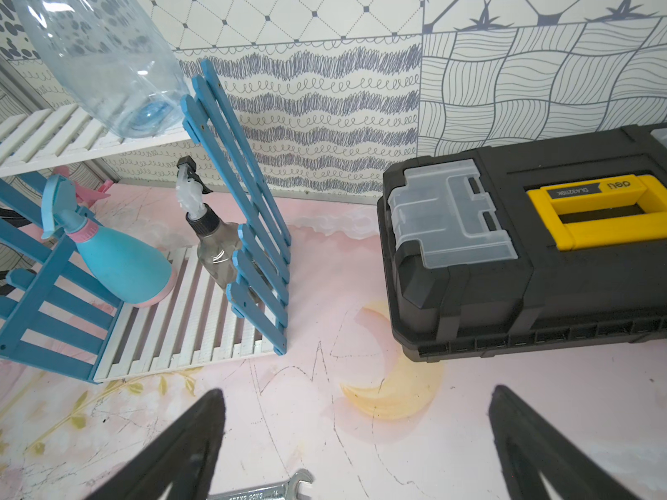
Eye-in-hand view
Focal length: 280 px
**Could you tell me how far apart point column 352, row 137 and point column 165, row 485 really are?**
~48.1 centimeters

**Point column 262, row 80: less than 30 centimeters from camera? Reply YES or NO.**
NO

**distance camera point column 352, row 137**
Around 48.5 centimeters.

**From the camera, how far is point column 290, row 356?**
It's roughly 41.5 centimeters from the lens.

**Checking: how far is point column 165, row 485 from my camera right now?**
Point column 165, row 485 sits about 7.2 centimeters away.

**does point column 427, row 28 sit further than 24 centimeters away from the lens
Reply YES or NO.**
YES

